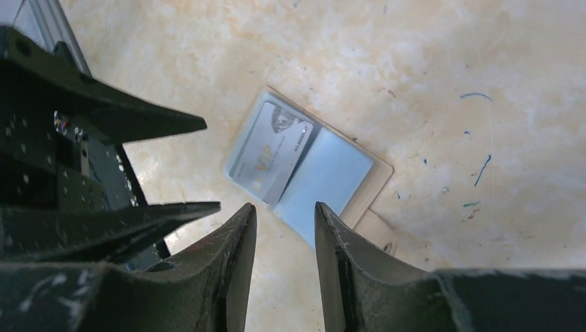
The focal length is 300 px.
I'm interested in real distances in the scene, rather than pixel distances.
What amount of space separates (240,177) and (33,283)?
0.267 meters

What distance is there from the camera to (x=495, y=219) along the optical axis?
209 mm

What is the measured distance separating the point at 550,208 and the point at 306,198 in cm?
17.6

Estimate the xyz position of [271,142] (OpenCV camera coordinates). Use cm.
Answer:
(-2.0, -2.4, 28.2)

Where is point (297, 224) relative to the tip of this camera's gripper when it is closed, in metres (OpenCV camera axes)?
(0.008, 0.031, 0.128)

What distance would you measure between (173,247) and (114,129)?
8.49 inches

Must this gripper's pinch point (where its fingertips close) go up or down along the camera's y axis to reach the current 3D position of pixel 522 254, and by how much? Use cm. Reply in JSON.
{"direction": "down", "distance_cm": 3.8}

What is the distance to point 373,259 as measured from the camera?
0.081 m

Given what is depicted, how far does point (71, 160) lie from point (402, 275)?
0.225 metres

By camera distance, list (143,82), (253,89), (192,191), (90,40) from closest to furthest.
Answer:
(253,89)
(192,191)
(143,82)
(90,40)

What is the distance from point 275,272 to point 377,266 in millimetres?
242

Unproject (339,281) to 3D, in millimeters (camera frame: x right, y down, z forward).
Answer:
(12, 30, 80)

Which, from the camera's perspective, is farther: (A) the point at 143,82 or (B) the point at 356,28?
(A) the point at 143,82

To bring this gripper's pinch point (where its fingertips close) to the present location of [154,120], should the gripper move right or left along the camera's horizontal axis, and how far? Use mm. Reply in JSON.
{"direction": "left", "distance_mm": 93}

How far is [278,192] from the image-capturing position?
0.930ft

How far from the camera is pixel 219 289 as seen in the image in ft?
0.236

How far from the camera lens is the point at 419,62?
0.237 meters

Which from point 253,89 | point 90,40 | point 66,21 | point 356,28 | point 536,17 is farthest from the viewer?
point 66,21

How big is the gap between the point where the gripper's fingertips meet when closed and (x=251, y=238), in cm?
2.8

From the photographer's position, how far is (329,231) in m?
0.107

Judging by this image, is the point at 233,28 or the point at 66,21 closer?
the point at 233,28

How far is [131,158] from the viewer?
1.402ft

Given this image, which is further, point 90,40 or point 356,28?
point 90,40

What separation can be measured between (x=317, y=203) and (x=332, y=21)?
7.81 inches

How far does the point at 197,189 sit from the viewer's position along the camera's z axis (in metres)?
0.358

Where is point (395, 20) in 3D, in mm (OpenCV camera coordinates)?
(85, -123, 247)

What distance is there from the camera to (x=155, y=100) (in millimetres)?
403
